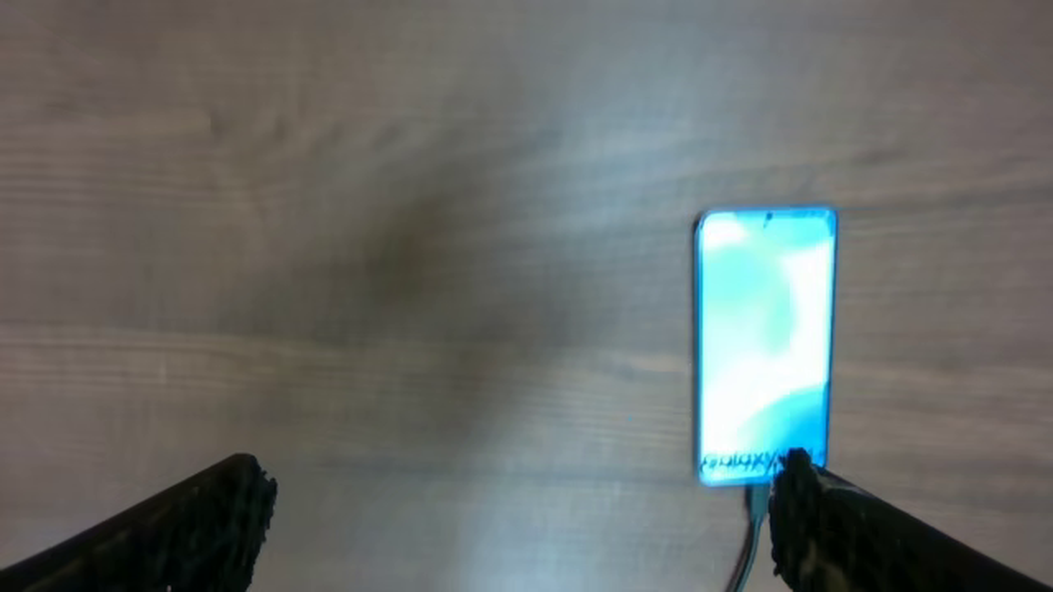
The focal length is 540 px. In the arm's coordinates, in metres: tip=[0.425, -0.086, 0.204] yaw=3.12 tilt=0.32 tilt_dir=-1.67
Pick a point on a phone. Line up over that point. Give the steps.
Phone: at (765, 247)
Spot straight below the gripper: (516, 308)
Offset right in the picture ~ 0.133 m
Offset up in the picture ~ 0.037 m
Picture right, in the arm's axes = (cos(yaw), sin(yaw)) = (cos(3.12), sin(3.12)) = (-1.000, 0.022)
Picture up, in the arm's axes = (-sin(yaw), cos(yaw)) = (-0.022, -1.000)
Move = offset right * picture right + offset up * picture up = 0.133 * (-1.000, 0.022) + 0.037 * (-0.022, -1.000) = (-0.134, -0.034) m
New position = tip + move = (0.425, -0.086) + (-0.134, -0.034) = (0.291, -0.120) m
Length of the move = sqrt((-0.134)**2 + (-0.034)**2) = 0.138 m
Lined up before moving (within 0.02 m)? 0.138 >= 0.02, so no
